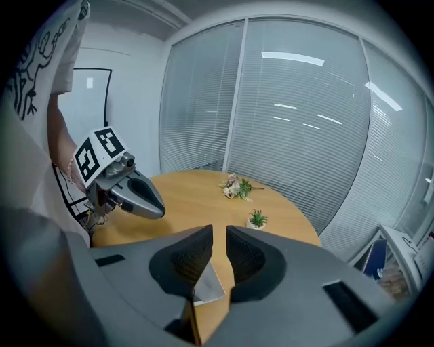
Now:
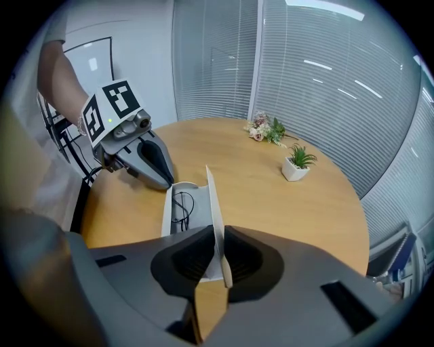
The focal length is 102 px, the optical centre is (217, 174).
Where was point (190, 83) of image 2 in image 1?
[174, 131]
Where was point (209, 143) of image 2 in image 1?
[191, 203]
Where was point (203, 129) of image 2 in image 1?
[185, 186]
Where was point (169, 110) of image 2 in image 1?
[153, 151]
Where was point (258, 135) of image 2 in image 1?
[230, 194]
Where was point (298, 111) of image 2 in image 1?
[263, 163]
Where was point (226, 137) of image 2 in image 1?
[204, 196]
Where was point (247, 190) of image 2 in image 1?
[221, 246]
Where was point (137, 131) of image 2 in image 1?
moved
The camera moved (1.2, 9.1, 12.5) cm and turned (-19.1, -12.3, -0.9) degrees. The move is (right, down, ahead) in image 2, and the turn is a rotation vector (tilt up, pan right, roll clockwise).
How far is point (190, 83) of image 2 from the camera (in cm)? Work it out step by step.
In image 1: (174, 131)
Lens distortion: too large to triangulate
Depth ≈ 94.2 cm
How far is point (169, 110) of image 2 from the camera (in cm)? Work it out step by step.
In image 1: (153, 151)
Lens distortion: too large to triangulate
Depth ≈ 125.4 cm
